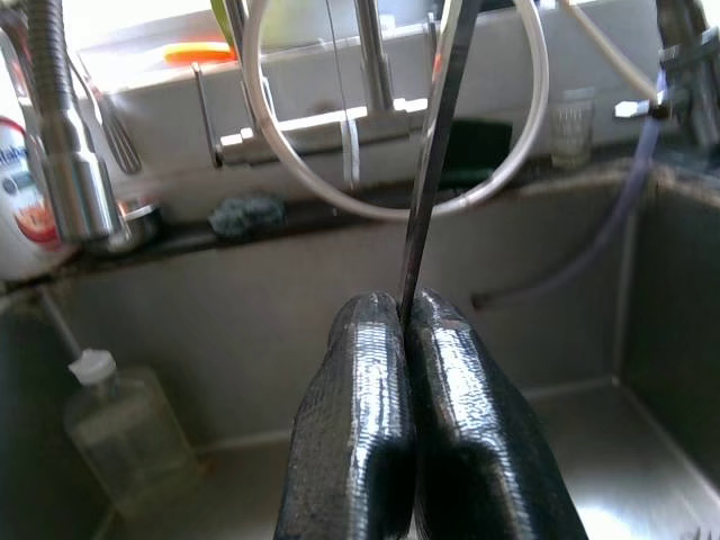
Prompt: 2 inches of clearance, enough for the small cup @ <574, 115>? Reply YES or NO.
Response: YES

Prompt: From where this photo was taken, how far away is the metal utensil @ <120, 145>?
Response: 40 centimeters

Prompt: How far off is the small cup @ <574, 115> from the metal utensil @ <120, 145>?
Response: 40 centimeters

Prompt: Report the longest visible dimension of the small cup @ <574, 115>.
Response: 7 centimeters

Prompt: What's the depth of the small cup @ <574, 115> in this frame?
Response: 37 centimeters

